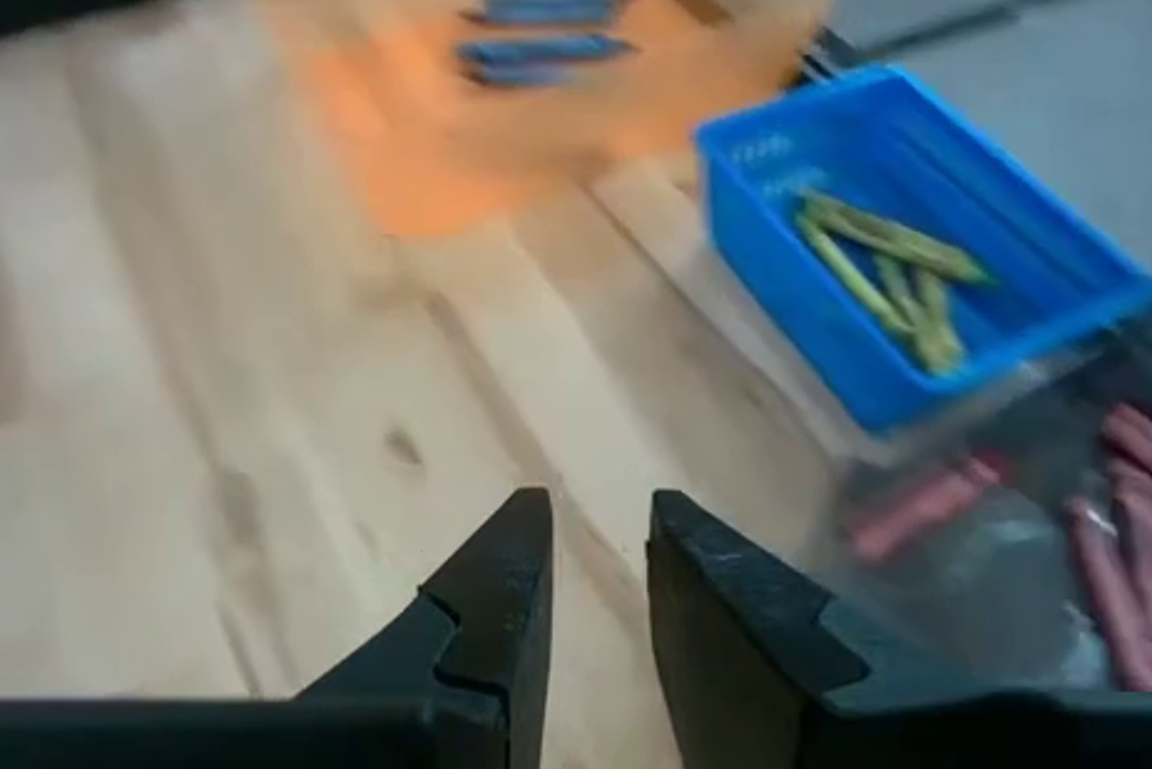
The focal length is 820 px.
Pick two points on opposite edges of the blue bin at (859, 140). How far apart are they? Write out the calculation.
Real size: about 11.7 cm
Edge pixels: (783, 332), (1002, 151)
Size in the image = sqrt((1002 - 783)^2 + (332 - 151)^2) = 284 px
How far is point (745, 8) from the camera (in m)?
0.45
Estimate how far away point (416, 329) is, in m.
0.35
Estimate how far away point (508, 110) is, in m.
0.35
